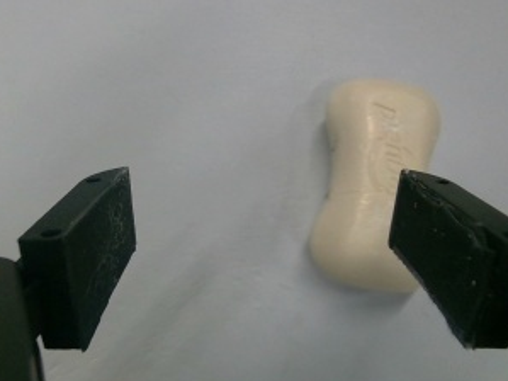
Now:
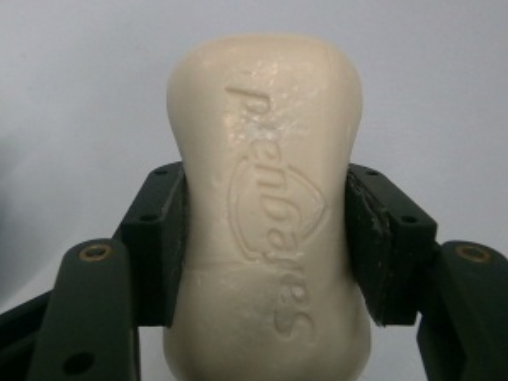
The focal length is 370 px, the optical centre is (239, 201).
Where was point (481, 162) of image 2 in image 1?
[417, 69]
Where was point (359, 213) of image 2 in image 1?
on the gripper
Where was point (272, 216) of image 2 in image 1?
moved
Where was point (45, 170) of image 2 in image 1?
out of view
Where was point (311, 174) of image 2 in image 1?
moved
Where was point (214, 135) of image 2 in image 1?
moved
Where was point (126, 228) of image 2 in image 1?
on the gripper
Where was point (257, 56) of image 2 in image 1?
moved
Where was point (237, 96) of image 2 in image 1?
moved
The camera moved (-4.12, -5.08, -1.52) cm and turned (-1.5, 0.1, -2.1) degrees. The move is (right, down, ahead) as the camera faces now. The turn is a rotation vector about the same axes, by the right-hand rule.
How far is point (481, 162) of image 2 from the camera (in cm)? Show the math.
Match in image 1: (417, 69)
Lens distortion: small
With the camera's turn undone = (417, 69) rotated by (1.5, -0.1, 2.1) degrees = (423, 65)
Disparity in y = 65 − 162 = -97 px
Pixels from centre = 65 − 201 = -136 px
Depth = (focal length × move down − pixels from centre × move ahead) ÷ disparity = (370 × (-5.08) − (-136) × (-1.52)) ÷ (-97) = (-1879.6 − 206.72) ÷ (-97) = -2086.32 ÷ (-97) = 21.5 cm
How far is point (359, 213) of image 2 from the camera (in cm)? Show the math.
Match in image 1: it moves with the camera, so can't triangulate
Estimated depth ≈ 8.2 cm
